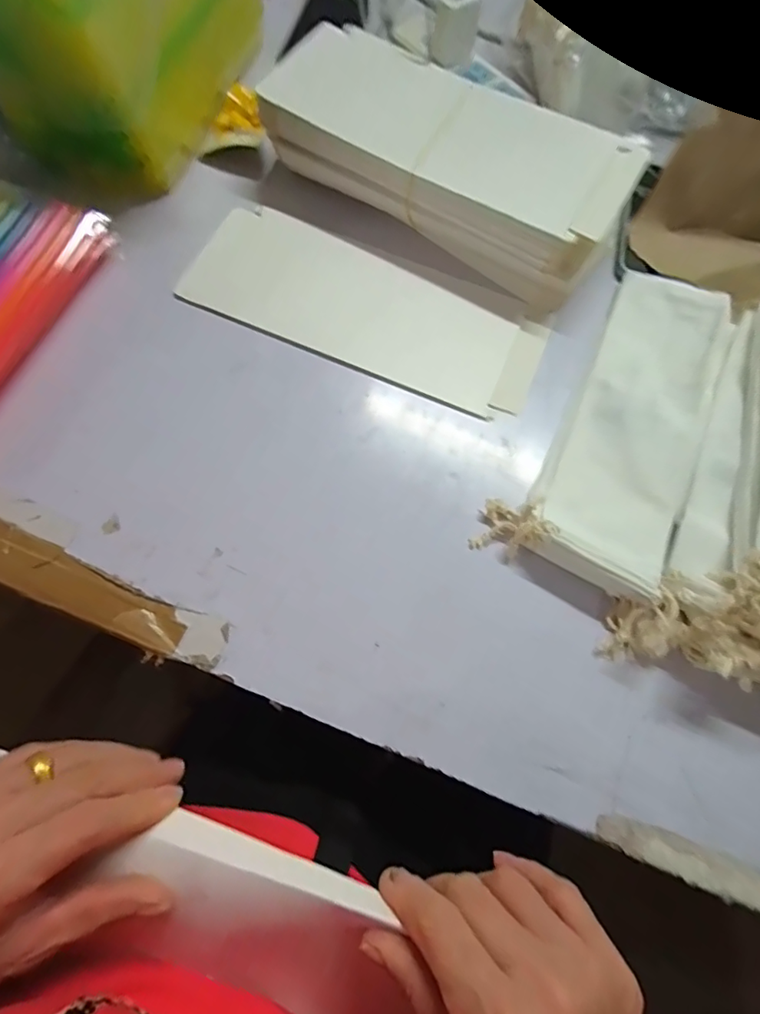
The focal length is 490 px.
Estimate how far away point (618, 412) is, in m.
0.397
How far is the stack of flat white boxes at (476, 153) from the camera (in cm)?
47.5
